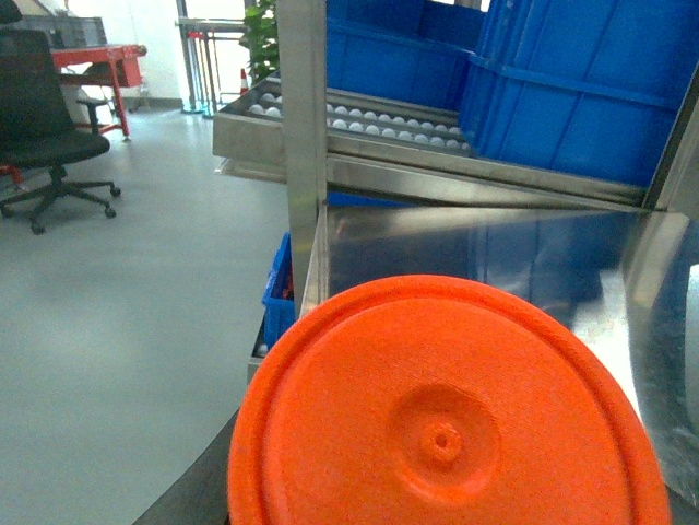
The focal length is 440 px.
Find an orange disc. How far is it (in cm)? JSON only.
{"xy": [437, 416], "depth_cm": 7.0}
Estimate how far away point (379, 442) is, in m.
0.069
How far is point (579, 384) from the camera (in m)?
0.068
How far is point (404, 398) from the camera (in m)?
0.070
